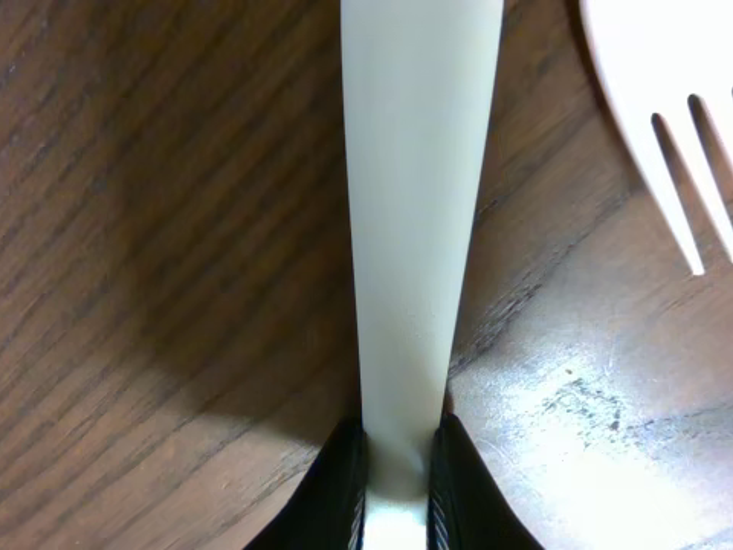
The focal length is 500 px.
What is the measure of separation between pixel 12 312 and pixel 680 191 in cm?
11.9

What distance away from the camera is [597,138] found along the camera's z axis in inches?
2.99

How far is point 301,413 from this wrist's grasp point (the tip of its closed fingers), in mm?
20

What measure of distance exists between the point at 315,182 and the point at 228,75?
2.1cm

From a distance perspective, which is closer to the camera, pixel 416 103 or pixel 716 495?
pixel 416 103

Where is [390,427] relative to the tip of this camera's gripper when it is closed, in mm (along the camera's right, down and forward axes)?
(-1, -6, -1)

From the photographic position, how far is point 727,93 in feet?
0.23

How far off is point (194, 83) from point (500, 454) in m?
0.09

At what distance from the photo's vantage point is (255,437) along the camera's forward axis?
0.327ft

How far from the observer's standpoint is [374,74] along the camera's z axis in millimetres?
74

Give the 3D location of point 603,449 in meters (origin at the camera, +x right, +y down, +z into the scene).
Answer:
(0.047, 0.034, 0.094)

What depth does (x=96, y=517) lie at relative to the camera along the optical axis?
10.9cm

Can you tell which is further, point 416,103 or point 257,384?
point 257,384

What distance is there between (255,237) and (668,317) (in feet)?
0.24

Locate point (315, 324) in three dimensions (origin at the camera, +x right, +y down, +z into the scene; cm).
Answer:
(-0.9, 0.9, 9.1)

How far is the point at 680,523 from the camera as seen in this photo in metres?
0.10

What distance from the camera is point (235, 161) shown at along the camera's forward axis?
0.269 feet

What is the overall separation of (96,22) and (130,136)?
17 millimetres

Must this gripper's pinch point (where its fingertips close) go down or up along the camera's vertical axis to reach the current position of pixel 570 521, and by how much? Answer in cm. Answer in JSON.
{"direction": "down", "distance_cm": 1.7}

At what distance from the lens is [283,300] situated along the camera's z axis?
0.09m

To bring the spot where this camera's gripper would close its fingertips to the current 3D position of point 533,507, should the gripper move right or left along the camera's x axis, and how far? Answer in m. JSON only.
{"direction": "right", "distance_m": 0.029}

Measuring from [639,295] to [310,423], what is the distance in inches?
2.57

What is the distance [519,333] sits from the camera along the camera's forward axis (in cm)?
8.8

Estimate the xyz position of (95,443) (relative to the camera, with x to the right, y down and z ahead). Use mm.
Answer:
(-55, 34, 103)
